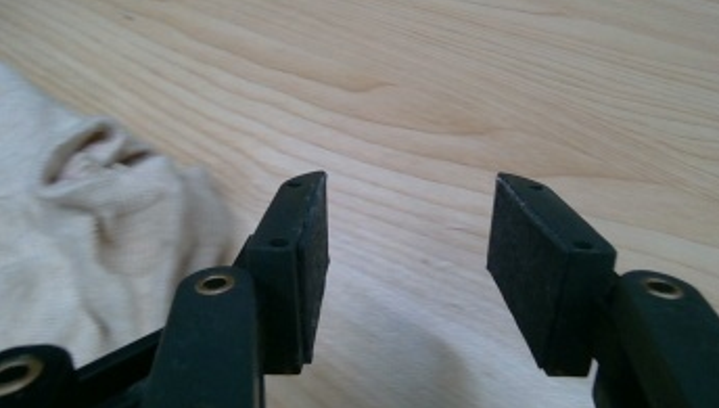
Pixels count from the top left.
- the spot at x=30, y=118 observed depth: 16.5 cm.
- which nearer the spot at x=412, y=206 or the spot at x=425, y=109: The spot at x=412, y=206.
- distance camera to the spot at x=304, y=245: 7.6 cm.
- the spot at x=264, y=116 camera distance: 18.2 cm.
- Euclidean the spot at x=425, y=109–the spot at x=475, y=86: 2.7 cm.
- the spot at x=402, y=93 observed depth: 18.9 cm.
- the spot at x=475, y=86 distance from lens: 19.1 cm.
